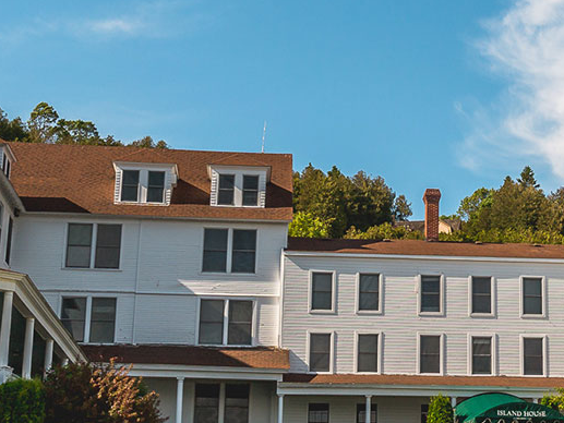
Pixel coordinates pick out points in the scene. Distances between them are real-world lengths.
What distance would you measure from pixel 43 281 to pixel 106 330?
3.18 m

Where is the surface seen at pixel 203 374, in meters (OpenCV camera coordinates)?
(-2.83, 5.92, 42.59)

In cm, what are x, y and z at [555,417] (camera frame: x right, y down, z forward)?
(804, 603, 3414)

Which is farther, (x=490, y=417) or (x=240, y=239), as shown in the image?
(x=240, y=239)

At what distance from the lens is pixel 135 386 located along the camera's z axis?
99.3ft

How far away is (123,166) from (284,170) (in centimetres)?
698

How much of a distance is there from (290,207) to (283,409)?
841 centimetres

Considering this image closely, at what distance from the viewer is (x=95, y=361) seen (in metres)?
42.6

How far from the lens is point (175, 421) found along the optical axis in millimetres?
42528

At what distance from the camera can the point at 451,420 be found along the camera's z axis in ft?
132

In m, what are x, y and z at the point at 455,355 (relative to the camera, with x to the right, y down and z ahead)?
(6.77, 5.64, 45.50)

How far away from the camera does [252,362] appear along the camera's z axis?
43.7m

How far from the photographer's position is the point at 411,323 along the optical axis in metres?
45.6

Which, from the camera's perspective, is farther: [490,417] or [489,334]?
[489,334]

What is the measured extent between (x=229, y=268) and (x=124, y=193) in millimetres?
5351

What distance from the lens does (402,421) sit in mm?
44964

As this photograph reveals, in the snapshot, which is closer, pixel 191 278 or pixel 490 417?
pixel 490 417

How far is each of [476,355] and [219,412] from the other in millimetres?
10178

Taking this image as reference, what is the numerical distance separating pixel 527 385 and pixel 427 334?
14.2 ft

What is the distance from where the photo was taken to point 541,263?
46305mm

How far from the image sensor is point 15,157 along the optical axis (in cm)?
5008
